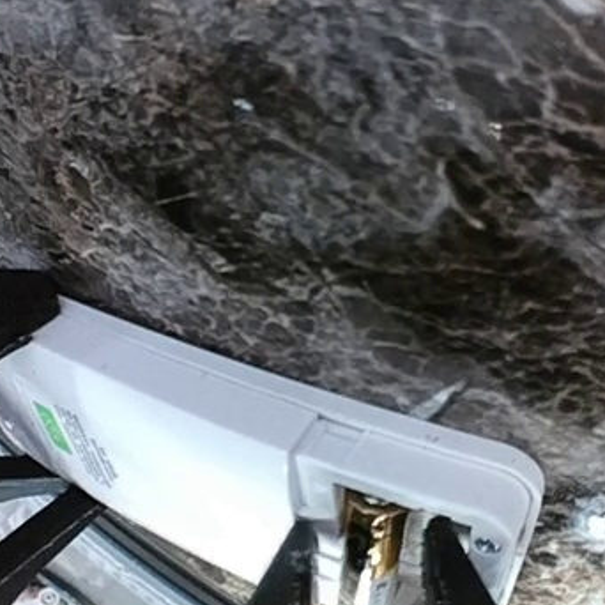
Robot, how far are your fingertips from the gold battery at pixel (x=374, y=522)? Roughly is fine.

1 centimetre

